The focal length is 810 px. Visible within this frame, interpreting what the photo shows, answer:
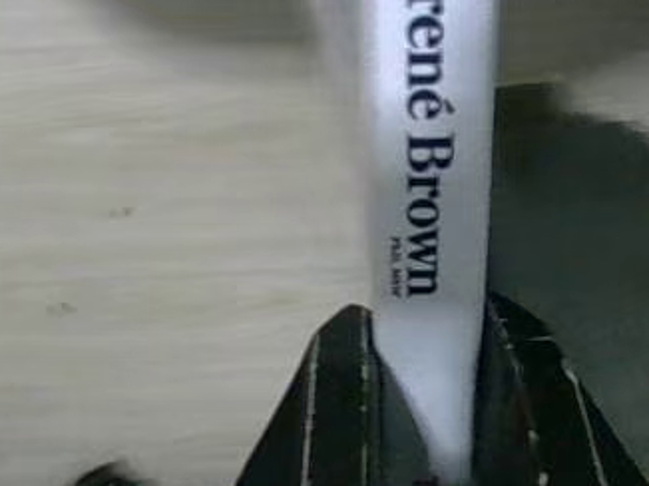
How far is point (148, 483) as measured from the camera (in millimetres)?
770

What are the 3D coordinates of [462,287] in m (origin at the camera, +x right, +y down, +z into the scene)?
(0.015, 0.005, 0.087)

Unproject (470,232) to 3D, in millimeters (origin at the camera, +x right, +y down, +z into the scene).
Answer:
(15, -1, 83)

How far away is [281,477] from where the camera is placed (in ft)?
0.244

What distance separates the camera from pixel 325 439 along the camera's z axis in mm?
76

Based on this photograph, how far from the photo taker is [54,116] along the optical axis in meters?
0.651

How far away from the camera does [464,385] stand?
9.3 cm

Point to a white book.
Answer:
(413, 46)

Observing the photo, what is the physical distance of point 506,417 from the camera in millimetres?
84

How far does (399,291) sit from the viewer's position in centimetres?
8.6

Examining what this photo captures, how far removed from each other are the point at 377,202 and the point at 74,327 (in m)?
0.676

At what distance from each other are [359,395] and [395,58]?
33mm

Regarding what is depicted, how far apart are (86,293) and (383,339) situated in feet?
2.132

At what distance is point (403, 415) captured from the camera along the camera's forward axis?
9.3 centimetres
